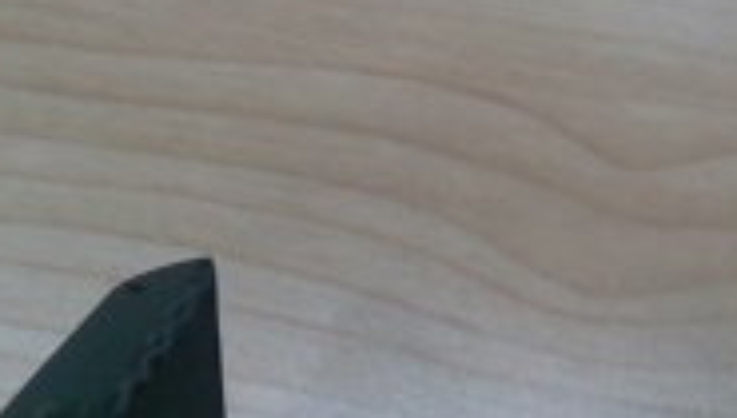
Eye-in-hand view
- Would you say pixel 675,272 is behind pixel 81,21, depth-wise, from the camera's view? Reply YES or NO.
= NO
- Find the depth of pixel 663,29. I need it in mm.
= 157
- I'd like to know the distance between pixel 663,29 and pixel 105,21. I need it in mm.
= 104
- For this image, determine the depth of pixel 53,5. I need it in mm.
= 173
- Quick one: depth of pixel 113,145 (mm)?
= 151
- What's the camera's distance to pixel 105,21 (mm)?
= 169
